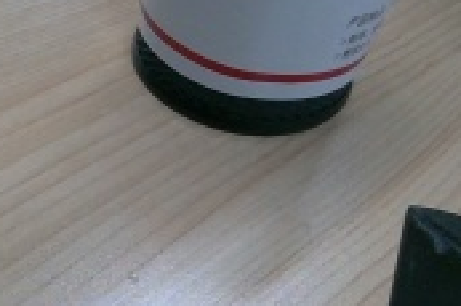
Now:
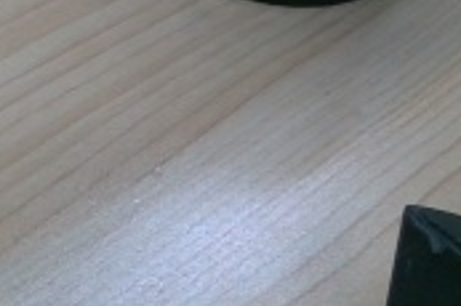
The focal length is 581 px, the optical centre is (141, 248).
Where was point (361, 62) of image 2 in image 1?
[308, 179]
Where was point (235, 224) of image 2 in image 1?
out of view
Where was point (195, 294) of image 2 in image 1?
out of view
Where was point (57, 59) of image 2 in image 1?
[46, 172]
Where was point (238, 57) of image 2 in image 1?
[204, 173]
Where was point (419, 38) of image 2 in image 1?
[358, 159]
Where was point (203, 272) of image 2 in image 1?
out of view
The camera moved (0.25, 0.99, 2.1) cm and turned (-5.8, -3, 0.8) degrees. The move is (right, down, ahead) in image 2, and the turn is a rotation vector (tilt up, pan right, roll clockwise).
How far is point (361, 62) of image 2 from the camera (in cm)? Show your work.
In image 1: (308, 179)
Lens distortion: small
Without the rotation = (308, 179) rotated by (5.8, 3, -0.8) degrees = (343, 114)
Disparity in y = 114 - 62 = 52 px
Pixels from centre = 114 - 248 = -134 px
Depth = (focal length × move down - pixels from centre × move ahead) / disparity = (581 × 0.99 - (-134) × 2.1) / 52 = (575.19 - (-281.4)) / 52 = 856.59 / 52 = 16.5 cm
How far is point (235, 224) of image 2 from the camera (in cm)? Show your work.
In image 1: out of view, so can't triangulate
Depth by eye ≈ 13.3 cm
